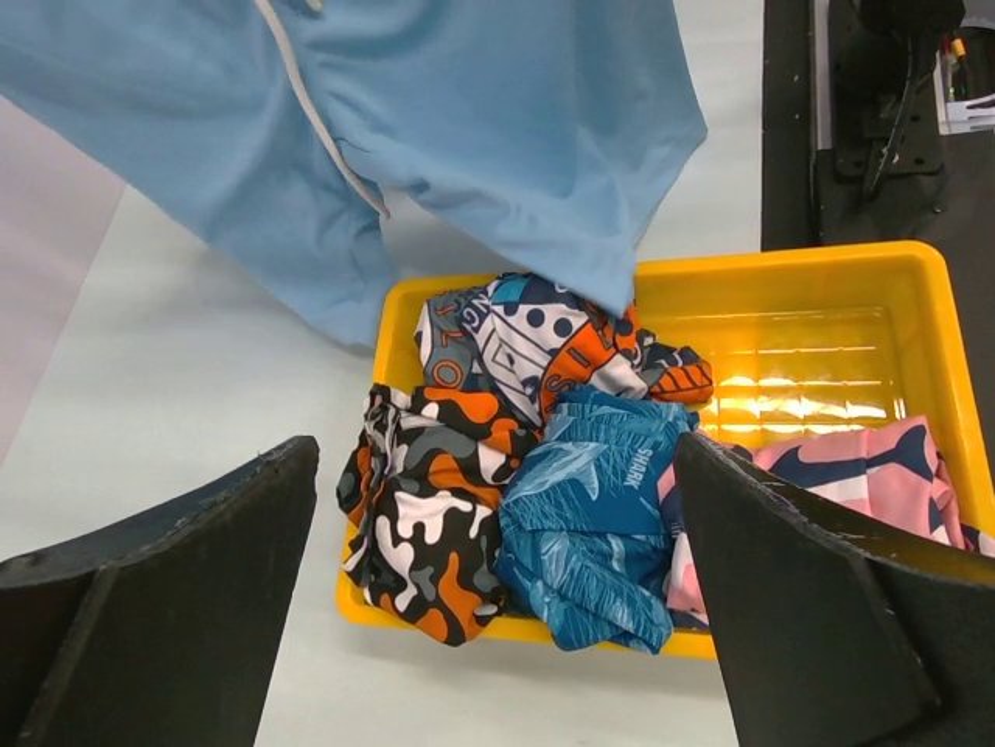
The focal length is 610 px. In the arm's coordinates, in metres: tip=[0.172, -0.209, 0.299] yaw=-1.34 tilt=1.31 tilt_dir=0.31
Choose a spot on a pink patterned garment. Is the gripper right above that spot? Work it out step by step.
Pink patterned garment: at (886, 473)
Where the gripper would land: (611, 562)
Offset right in the picture ≈ 0.146 m
Offset up in the picture ≈ 0.037 m
Picture right, in the arm's axes = (cos(yaw), sin(yaw)) = (cos(-1.34), sin(-1.34)) = (0.229, -0.973)
Picture up, in the arm's axes = (-sin(yaw), cos(yaw)) = (0.973, 0.229)
Move = offset right * picture right + offset up * picture up = 0.146 * (0.229, -0.973) + 0.037 * (0.973, 0.229) = (0.069, -0.134) m
New position = tip + move = (0.172, -0.209) + (0.069, -0.134) = (0.241, -0.343) m
Distance to move = sqrt(0.069^2 + (-0.134)^2) = 0.151 m
Lined up (within 0.02 m)? 0.151 >= 0.02, so no
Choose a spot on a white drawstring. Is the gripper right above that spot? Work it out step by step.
White drawstring: at (288, 61)
Where the gripper would land: (611, 562)
Offset right in the picture ≈ -0.143 m
Offset up in the picture ≈ 0.264 m
Picture right, in the arm's axes = (cos(yaw), sin(yaw)) = (cos(-1.34), sin(-1.34)) = (0.229, -0.973)
Picture up, in the arm's axes = (-sin(yaw), cos(yaw)) = (0.973, 0.229)
Move = offset right * picture right + offset up * picture up = -0.143 * (0.229, -0.973) + 0.264 * (0.973, 0.229) = (0.224, 0.200) m
New position = tip + move = (0.172, -0.209) + (0.224, 0.200) = (0.396, -0.009) m
Distance to move = sqrt(0.224^2 + 0.200^2) = 0.300 m
Lined up (within 0.02 m)? 0.300 >= 0.02, so no
